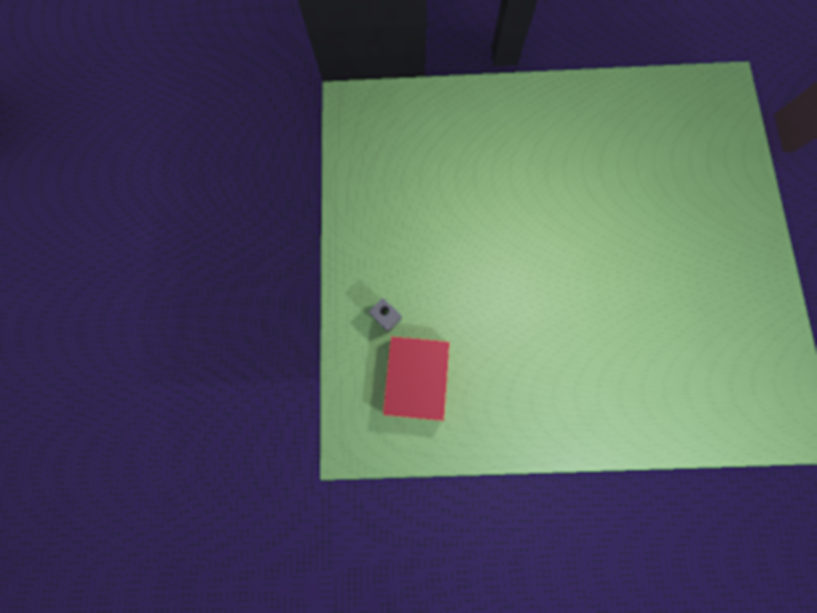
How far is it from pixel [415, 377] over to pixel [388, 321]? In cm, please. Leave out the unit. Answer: 14.4
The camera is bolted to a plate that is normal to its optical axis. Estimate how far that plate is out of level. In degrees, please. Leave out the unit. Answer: 11
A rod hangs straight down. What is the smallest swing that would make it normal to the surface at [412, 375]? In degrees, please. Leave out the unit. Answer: 0
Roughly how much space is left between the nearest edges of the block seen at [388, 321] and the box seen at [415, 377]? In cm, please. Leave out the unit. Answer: 1.7
